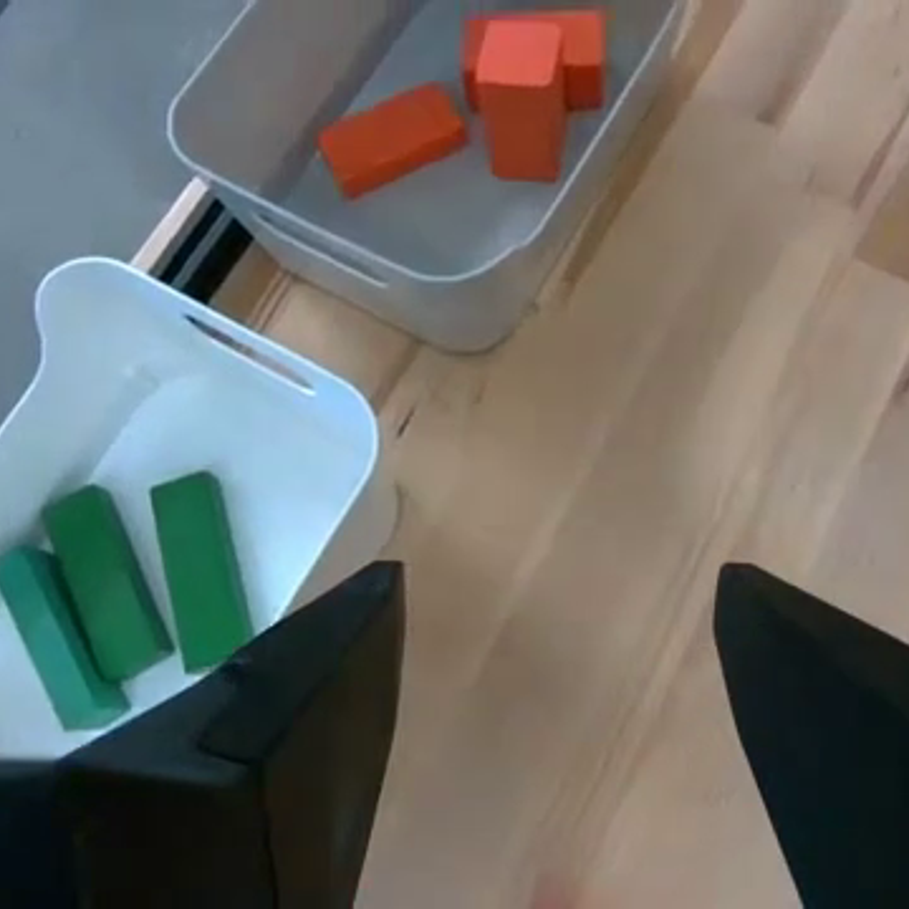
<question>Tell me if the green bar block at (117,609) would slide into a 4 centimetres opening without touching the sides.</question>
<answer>yes</answer>
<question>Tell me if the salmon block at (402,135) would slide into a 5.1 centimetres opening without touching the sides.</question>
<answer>yes</answer>
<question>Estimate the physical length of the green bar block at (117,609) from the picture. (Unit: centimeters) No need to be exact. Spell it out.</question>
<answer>eight centimetres</answer>
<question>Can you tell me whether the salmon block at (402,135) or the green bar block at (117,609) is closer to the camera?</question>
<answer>the green bar block</answer>
